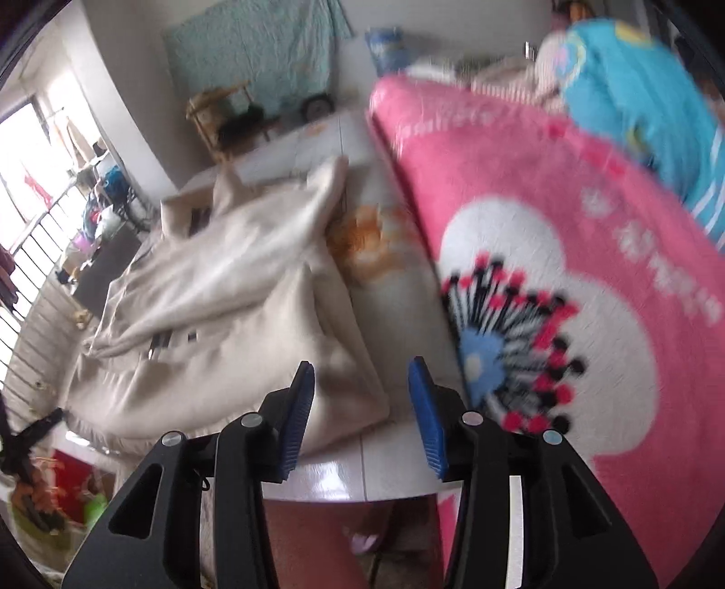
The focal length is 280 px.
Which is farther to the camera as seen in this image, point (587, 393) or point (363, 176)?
point (363, 176)

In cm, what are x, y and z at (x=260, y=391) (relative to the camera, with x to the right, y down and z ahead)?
(-6.9, 6.3, 17.8)

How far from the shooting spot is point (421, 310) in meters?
0.182

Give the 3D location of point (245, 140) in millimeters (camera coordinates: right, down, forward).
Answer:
(-607, -852, 1219)

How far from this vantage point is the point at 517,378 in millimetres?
122

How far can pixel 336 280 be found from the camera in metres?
0.203

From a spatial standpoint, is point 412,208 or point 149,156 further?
point 149,156

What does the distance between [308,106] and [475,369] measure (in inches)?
73.46

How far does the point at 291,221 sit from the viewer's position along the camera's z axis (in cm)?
28.0

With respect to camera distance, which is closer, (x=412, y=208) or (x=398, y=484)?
(x=398, y=484)

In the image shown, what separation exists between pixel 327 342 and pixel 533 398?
114mm

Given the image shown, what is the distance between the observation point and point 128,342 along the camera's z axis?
26.1 cm

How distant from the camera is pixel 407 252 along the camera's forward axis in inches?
8.55

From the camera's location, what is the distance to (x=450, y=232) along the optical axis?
0.681 feet

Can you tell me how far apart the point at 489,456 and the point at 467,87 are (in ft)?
2.186

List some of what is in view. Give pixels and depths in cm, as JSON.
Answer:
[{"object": "pink blanket", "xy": [566, 271], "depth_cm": 13.8}]

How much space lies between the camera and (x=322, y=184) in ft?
1.009

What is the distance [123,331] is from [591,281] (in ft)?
1.657
